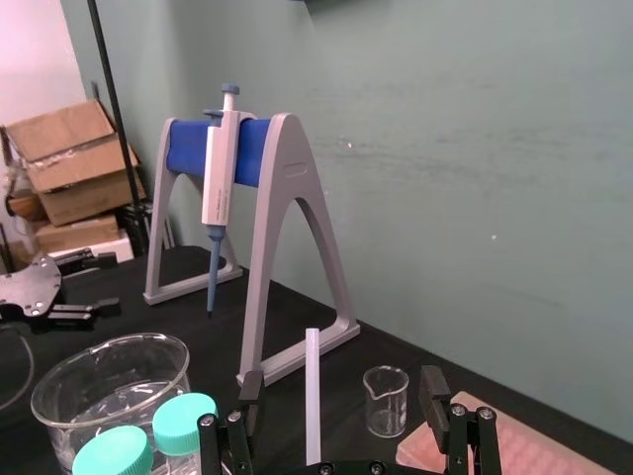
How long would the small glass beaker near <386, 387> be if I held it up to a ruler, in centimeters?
about 6.0 centimeters

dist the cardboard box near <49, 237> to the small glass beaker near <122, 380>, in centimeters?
about 162.8 centimeters

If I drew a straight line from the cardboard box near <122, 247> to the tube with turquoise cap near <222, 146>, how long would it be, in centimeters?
about 139.7 centimeters

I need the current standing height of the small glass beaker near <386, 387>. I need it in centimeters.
about 4.8 centimeters

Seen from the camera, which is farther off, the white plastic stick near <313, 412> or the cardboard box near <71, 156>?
the cardboard box

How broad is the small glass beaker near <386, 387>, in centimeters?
about 3.4 centimeters

